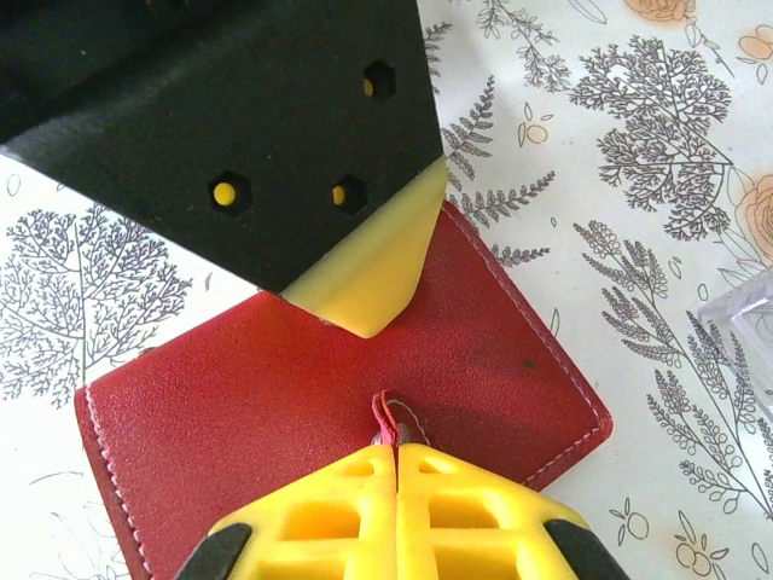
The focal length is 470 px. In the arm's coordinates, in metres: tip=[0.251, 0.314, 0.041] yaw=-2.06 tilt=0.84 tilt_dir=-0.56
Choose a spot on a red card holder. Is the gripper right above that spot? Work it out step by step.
Red card holder: pixel (256, 398)
Going straight down, the gripper lands at: (386, 473)
Offset right in the picture ≈ -0.031 m
Offset up in the picture ≈ 0.018 m
Picture right, in the arm's axes = (cos(yaw), sin(yaw)) = (cos(-2.06), sin(-2.06)) = (-0.470, -0.883)
Picture up, in the arm's axes = (-sin(yaw), cos(yaw)) = (0.883, -0.470)
Move = offset right * picture right + offset up * picture up = -0.031 * (-0.470, -0.883) + 0.018 * (0.883, -0.470) = (0.030, 0.019) m
New position = tip + move = (0.251, 0.314) + (0.030, 0.019) = (0.281, 0.333) m
Distance to move = sqrt(0.030^2 + 0.019^2) = 0.036 m
Lined up (within 0.02 m)? 0.036 >= 0.02, so no
